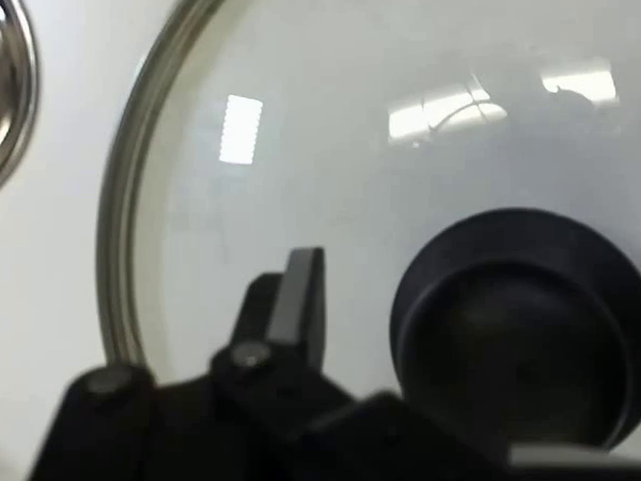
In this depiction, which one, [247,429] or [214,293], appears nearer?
[247,429]

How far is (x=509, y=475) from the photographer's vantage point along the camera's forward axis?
87 millimetres

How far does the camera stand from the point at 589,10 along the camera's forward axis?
195 mm

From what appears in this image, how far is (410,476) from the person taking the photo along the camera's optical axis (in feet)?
0.286

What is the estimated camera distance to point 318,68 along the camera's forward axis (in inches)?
8.84

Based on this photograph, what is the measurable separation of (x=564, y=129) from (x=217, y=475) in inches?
5.22

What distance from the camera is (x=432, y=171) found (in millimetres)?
218

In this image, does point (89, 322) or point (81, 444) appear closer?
point (81, 444)

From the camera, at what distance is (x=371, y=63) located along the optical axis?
0.219 m

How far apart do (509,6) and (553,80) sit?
2.3 cm

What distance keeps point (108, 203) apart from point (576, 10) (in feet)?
0.498

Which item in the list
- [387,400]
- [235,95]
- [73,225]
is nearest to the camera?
[387,400]

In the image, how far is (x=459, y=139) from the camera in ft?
0.700

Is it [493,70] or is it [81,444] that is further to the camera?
[493,70]

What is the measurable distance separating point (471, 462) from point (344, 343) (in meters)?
0.149

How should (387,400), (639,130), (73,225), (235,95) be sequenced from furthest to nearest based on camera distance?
(73,225) > (235,95) > (639,130) > (387,400)

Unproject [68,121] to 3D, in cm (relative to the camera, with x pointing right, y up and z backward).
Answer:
(-8.0, 3.9, -25.8)

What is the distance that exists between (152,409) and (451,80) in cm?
13.6

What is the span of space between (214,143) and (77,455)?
0.153m

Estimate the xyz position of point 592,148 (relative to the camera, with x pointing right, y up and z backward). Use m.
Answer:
(0.072, 0.024, -0.201)

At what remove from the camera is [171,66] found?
0.239 metres

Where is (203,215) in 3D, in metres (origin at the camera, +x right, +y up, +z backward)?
(-0.036, 0.008, -0.247)

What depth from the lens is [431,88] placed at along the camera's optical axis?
214mm
